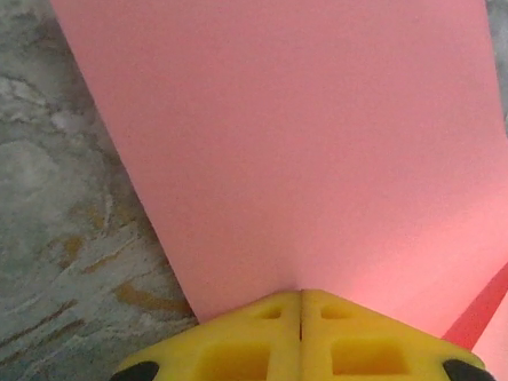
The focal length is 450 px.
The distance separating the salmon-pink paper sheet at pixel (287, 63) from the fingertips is 5.1 centimeters.
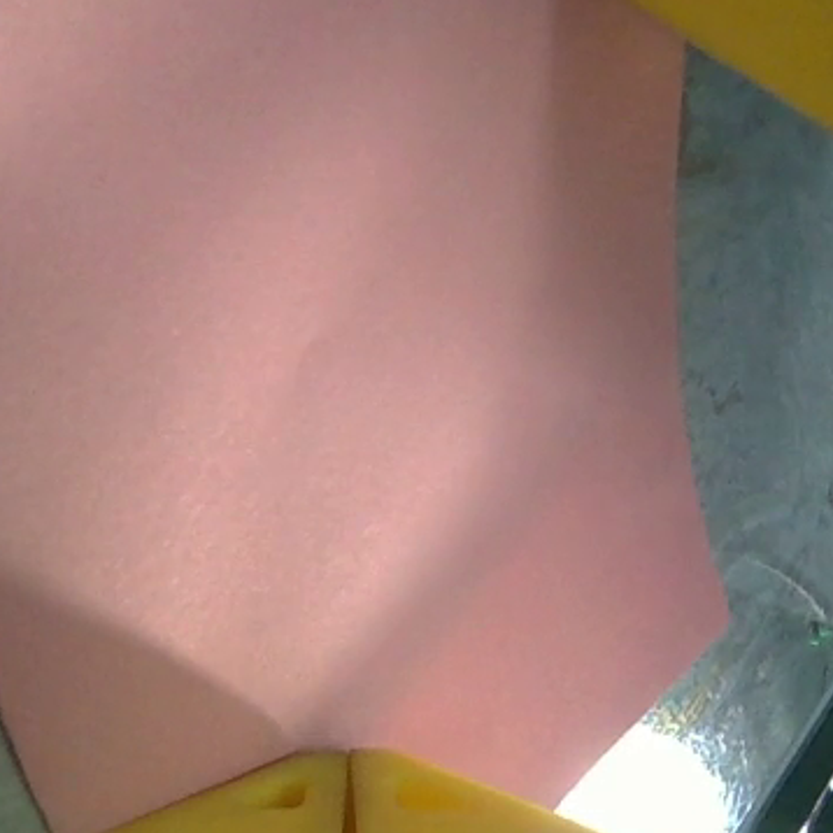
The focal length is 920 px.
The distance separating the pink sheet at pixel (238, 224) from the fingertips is 5.9 centimeters.
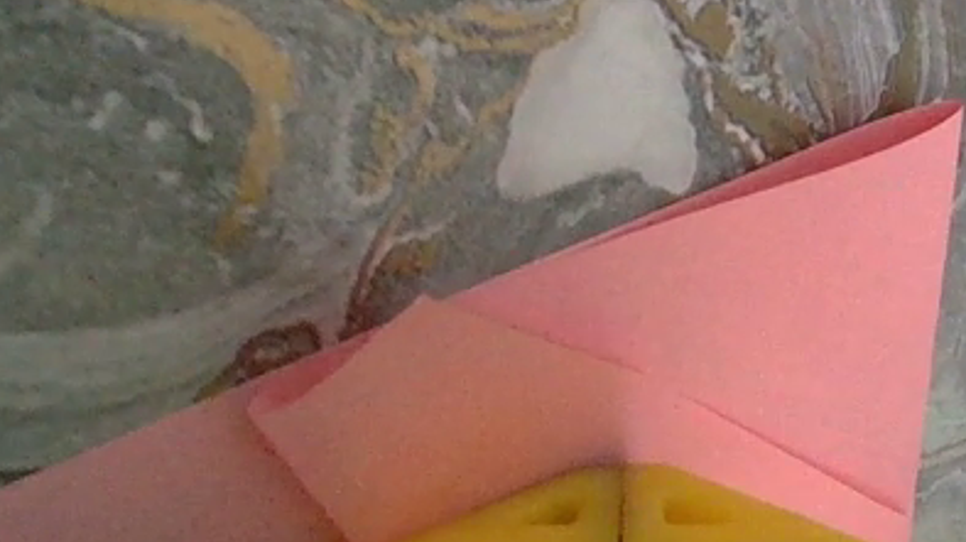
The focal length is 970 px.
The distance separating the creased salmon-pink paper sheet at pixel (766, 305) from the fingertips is 2.5 centimeters.
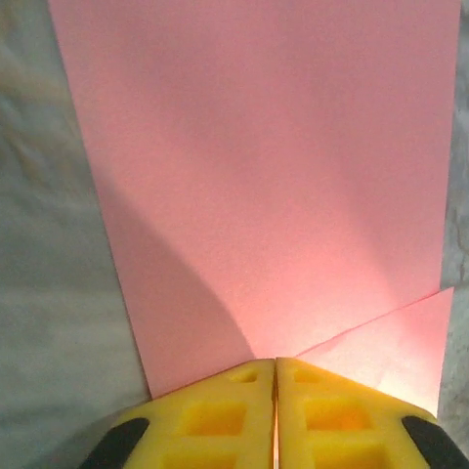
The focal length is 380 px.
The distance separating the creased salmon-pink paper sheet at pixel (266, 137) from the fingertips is 5.7 centimeters.
